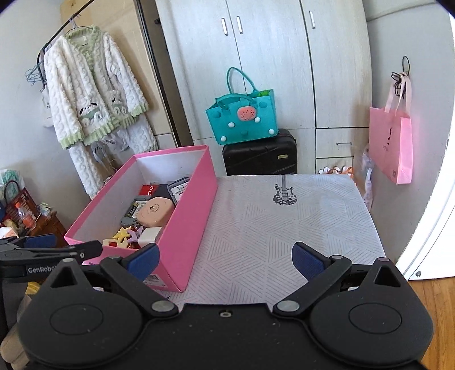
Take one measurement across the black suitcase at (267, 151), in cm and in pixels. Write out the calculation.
Physical span: about 35.5 cm
Opposite edges: (222, 153), (297, 151)
Apparent span = sqrt((297 - 222)^2 + (153 - 151)^2) = 75 px
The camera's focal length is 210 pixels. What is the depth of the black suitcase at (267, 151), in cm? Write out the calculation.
Depth = focal length * physical span / apparent span = 210 * 35.5 / 75 = 99.4 cm
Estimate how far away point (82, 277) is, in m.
0.06
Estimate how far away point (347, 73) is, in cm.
81.8
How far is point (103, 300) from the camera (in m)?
0.05
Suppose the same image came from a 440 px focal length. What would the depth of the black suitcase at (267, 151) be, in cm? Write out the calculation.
Depth = focal length * physical span / apparent span = 440 * 35.5 / 75 = 208.3 cm
